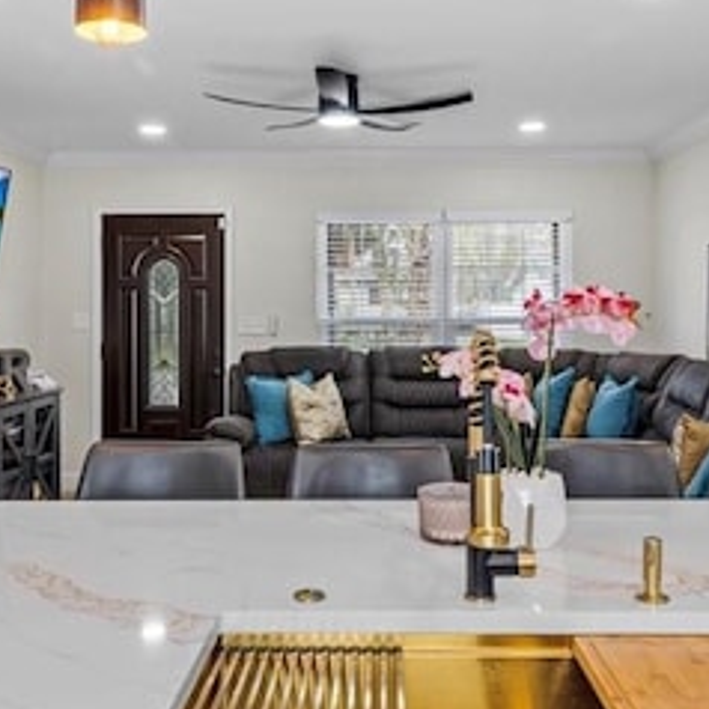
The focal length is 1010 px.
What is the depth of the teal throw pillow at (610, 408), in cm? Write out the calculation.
Edges: (610, 378), (610, 438)
Physical size: about 34.5 cm
Size in pixels = 438 - 378 = 60 px
Distance from the camera = focal length * physical size / size in pixels = 1010 * 34.5 / 60 = 580.8 cm
